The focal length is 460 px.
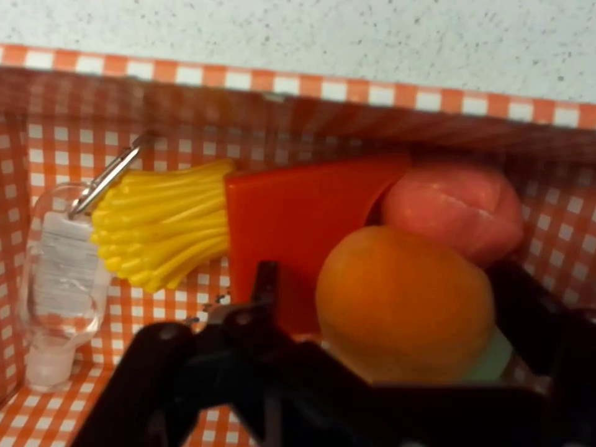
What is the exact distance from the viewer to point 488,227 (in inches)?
6.11

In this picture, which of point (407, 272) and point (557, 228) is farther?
point (557, 228)

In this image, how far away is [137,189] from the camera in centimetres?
18.5

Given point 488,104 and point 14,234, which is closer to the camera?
point 488,104

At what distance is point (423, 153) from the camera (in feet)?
0.56

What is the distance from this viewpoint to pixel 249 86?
0.328 ft

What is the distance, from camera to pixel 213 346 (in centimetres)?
11.5

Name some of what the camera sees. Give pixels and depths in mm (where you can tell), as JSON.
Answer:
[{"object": "clear bottle", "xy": [63, 286]}, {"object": "pink toy", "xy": [454, 207], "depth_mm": 155}, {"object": "orange ball", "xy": [405, 303], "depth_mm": 133}]

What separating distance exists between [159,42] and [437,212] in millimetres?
132

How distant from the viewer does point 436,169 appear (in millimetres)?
161

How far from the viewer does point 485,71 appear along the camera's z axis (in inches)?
7.65

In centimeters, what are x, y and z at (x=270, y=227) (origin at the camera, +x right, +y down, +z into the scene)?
(-1.0, 0.2, 17.1)

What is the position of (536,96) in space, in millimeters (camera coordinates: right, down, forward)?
(103, -55, 198)

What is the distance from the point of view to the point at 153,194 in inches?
7.28

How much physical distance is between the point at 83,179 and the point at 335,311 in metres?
0.13

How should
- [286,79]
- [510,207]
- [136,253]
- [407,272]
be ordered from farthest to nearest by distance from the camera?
[136,253] > [510,207] > [407,272] > [286,79]

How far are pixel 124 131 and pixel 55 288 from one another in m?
0.08

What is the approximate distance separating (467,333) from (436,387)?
1.68 inches
